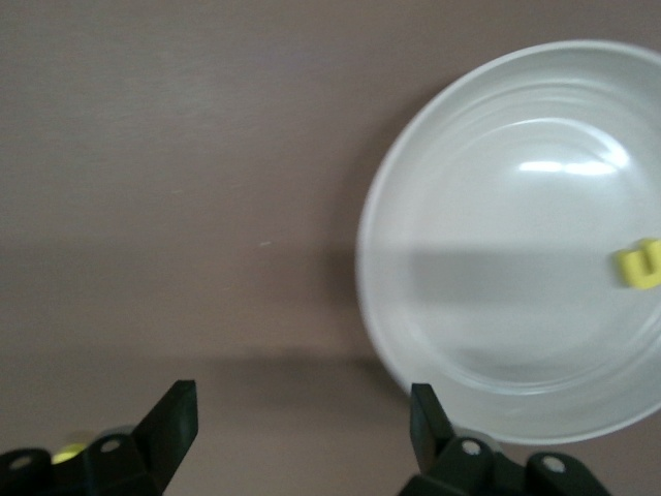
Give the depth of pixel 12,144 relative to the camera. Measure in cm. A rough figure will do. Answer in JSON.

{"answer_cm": 20}

